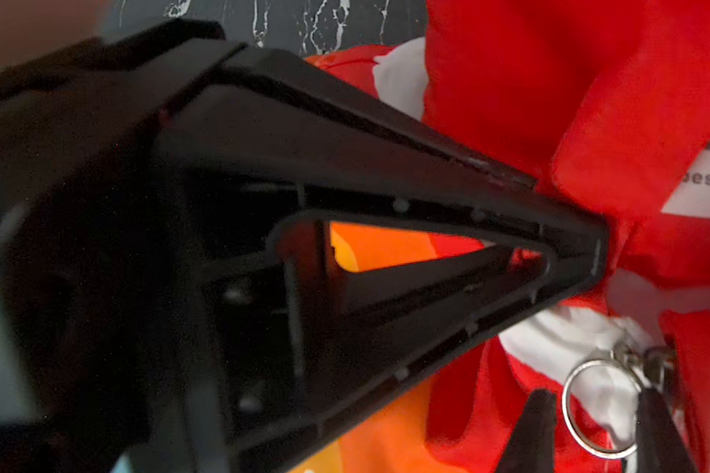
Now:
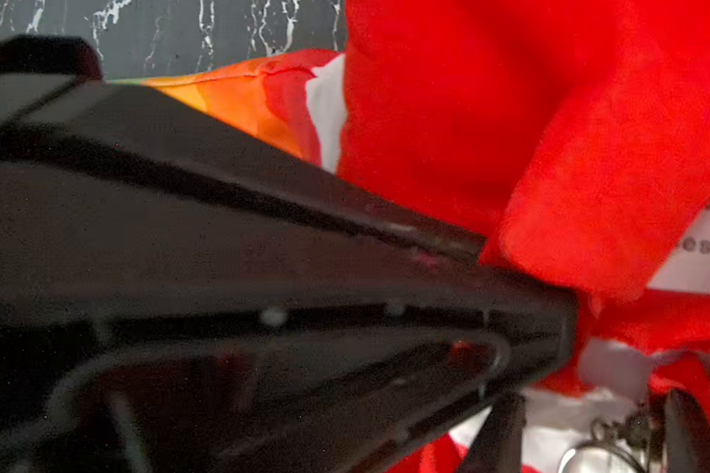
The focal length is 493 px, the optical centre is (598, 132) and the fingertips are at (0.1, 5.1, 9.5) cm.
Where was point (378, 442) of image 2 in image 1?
[455, 329]
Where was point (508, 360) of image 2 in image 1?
[555, 272]
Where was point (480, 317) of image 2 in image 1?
[537, 231]
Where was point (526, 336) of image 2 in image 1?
[569, 254]
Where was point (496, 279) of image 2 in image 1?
[548, 202]
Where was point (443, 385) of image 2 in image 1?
[504, 289]
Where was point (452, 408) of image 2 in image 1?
[509, 308]
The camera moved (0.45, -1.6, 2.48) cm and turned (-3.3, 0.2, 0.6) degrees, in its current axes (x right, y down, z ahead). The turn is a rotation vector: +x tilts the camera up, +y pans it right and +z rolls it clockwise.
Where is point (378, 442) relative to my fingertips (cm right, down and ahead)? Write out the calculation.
Match in image 1: (455, 329)
Lens distortion: small
Without the rotation = (455, 329) rotated by (3.3, -0.2, -0.6) degrees = (458, 298)
Parallax in y = 298 − 442 = -144 px
Pixels from centre = 298 − 132 = 166 px
Depth = (focal length × move down − pixels from centre × move ahead) / parallax = (493 × (-1.6) − 166 × 2.48) / (-144) = (-788.8 − 411.68) / (-144) = -1200.48 / (-144) = 8.3 cm
Right of the camera ≈ -3.7 cm
Down from the camera ≈ 4.9 cm
From the fingertips = (right, down, depth) − fingertips = (-3.7, 4.9, 8.3) − (0.1, 5.1, 9.5) = (-3.8, -0.2, -1.2) cm
Would closing now pinch that exact spot? maybe
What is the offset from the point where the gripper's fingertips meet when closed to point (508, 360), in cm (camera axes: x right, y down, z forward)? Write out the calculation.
Match in image 1: (555, 272)
Lens distortion: small
Without the rotation = (555, 272) rotated by (3.3, -0.2, -0.6) degrees = (555, 242)
Parallax in y = 242 − 360 = -118 px
Pixels from centre = 242 − 132 = 110 px
Depth = (focal length × move down − pixels from centre × move ahead) / parallax = (493 × (-1.6) − 110 × 2.48) / (-118) = (-788.8 − 272.8) / (-118) = -1061.6 / (-118) = 9.0 cm
Right of the camera ≈ -1.6 cm
Down from the camera ≈ 3.9 cm
From the fingertips = (right, down, depth) − fingertips = (-1.6, 3.9, 9.0) − (0.1, 5.1, 9.5) = (-1.7, -1.2, -0.5) cm
Would closing now pinch that exact spot? maybe
